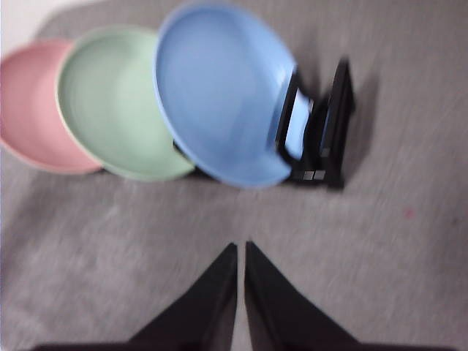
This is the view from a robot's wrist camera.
how much further does the gripper need to advance to be level with the blue plate seen at (224, 69) 27.7 centimetres from the fingertips.
How distant is the pink plate seen at (33, 133) from the gripper fingertips? That's about 44.8 centimetres.
In the gripper frame, how far must I translate up or down so I'm aligned with the green plate seen at (106, 100)? Just 1.0 centimetres up.
